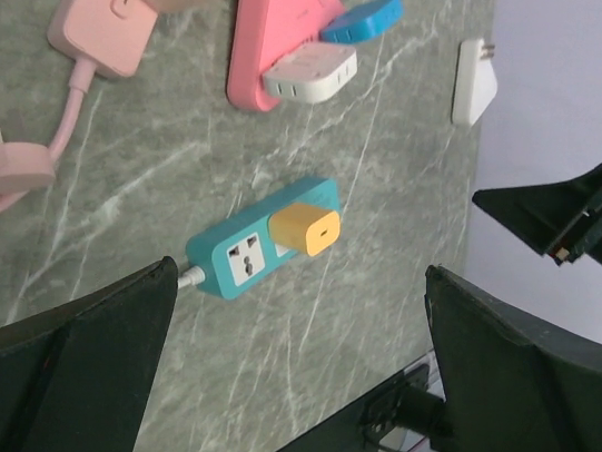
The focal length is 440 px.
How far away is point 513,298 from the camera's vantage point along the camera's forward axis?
820 mm

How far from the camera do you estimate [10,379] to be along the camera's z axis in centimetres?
7.3

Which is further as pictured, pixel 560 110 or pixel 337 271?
pixel 560 110

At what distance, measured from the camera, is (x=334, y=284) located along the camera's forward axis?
1.648 ft

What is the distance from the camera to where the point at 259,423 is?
17.18 inches

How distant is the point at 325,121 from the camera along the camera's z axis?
44.9 centimetres

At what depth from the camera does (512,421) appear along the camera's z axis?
0.081 meters

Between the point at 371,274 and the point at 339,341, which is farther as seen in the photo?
the point at 371,274

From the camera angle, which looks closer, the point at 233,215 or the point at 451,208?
the point at 233,215

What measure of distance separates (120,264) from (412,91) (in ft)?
1.462

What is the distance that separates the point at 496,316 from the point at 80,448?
9.4 centimetres

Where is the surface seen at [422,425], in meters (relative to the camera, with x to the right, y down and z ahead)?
(0.174, 0.286, 0.618)

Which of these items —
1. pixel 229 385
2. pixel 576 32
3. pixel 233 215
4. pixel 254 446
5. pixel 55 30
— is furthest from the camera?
pixel 576 32

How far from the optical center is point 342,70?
30.9cm

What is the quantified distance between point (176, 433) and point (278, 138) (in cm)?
26.6

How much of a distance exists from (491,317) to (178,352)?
0.301 m

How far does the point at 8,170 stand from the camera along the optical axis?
0.641 ft

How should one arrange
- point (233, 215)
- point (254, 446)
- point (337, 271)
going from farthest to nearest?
1. point (337, 271)
2. point (254, 446)
3. point (233, 215)

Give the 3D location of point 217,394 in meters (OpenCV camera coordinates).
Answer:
(-0.073, 0.149, 0.387)

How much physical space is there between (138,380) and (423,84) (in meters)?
0.582

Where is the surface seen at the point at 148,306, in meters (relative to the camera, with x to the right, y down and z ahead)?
(-0.044, 0.023, 0.129)

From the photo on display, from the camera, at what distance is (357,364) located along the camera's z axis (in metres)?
0.570

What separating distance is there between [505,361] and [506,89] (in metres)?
0.851
